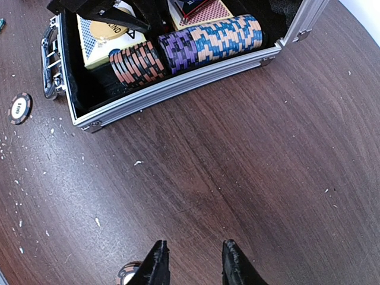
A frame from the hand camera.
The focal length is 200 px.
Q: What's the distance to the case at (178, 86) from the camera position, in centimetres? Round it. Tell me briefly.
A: The case at (178, 86) appears at a camera distance of 17cm.
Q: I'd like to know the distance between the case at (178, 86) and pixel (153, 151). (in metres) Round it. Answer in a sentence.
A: In the real scene, the case at (178, 86) and pixel (153, 151) are separated by 0.06m, point to point.
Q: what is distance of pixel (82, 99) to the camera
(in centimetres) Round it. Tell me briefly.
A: Pixel (82, 99) appears at a camera distance of 15cm.
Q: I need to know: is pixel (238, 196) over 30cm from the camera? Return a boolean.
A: False
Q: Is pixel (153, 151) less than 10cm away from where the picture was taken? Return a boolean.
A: False
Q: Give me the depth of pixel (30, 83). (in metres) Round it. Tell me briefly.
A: The z-distance from the camera to pixel (30, 83) is 0.18m.
